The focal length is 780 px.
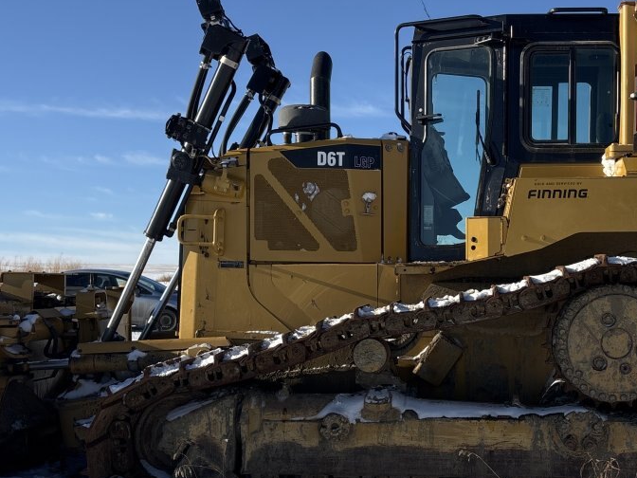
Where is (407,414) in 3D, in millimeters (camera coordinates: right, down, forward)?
(544, 1080, 4696)

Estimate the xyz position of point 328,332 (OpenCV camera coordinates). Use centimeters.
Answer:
(7, 57, 475)

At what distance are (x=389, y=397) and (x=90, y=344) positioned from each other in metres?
2.57

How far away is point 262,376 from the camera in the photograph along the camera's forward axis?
5.02 m

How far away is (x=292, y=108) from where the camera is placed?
253 inches

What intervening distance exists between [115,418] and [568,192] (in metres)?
3.23

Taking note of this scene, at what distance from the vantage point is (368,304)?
561 centimetres

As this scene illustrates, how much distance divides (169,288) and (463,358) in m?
2.96

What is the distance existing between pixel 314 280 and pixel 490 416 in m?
1.81

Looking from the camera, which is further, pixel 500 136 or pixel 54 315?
pixel 54 315

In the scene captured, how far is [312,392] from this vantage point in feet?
17.1

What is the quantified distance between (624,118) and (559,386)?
1856mm

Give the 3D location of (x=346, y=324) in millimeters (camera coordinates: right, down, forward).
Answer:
(175, 521, 4712)

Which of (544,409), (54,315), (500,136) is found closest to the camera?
(544,409)

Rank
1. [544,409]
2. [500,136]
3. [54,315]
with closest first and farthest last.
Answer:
1. [544,409]
2. [500,136]
3. [54,315]

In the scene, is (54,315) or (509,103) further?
(54,315)

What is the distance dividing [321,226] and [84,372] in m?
2.13

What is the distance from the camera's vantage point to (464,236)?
555 centimetres

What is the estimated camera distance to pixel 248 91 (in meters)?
6.75

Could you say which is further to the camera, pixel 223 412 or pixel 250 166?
pixel 250 166

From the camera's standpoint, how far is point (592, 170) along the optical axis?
5.18 meters

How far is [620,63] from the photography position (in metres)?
5.24

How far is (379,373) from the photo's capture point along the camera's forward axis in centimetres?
491
